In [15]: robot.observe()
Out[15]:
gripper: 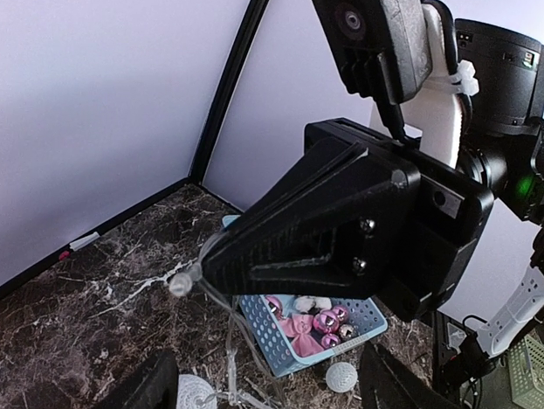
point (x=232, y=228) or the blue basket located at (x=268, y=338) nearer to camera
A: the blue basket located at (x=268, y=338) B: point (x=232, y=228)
B
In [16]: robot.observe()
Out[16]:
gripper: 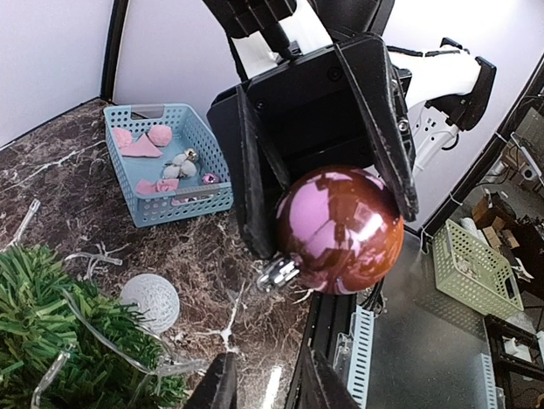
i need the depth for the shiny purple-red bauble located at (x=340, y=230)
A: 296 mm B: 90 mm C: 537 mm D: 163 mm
B
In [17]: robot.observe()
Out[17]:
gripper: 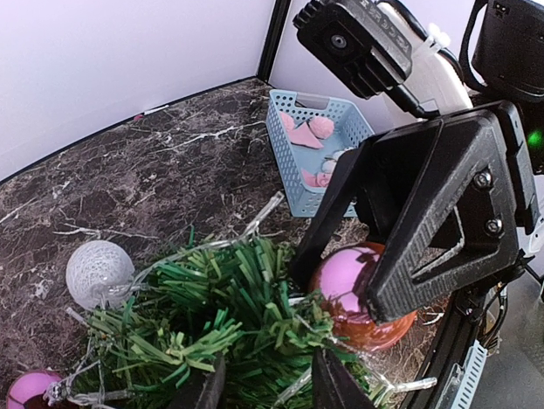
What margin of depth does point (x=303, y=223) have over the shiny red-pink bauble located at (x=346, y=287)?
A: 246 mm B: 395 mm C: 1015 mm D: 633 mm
B
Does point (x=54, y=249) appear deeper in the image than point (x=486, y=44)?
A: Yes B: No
A
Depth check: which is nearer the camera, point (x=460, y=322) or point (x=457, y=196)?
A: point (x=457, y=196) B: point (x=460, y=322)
A
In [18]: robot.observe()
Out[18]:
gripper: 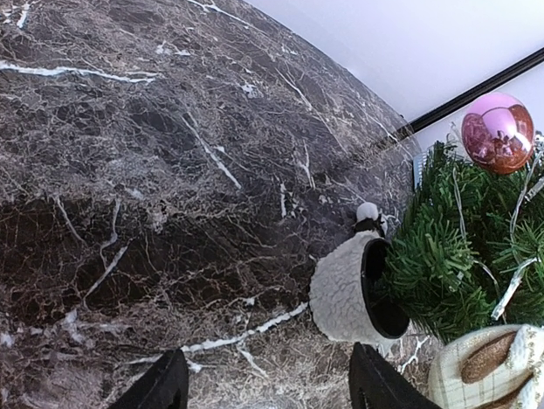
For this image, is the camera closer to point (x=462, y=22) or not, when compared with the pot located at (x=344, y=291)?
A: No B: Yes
A
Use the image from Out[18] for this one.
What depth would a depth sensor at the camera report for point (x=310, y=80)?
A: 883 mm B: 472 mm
B
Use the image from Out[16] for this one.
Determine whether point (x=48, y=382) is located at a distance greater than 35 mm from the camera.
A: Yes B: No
A
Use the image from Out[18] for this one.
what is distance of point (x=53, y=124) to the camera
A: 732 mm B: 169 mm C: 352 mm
B
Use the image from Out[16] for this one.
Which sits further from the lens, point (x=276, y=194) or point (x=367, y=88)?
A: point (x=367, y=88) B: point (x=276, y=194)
B
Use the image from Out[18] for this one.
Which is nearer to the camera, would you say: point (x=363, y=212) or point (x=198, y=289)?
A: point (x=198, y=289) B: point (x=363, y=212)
A
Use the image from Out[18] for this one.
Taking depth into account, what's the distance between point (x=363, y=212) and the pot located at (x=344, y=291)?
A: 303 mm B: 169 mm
B
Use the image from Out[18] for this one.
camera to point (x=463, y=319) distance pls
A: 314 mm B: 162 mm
B
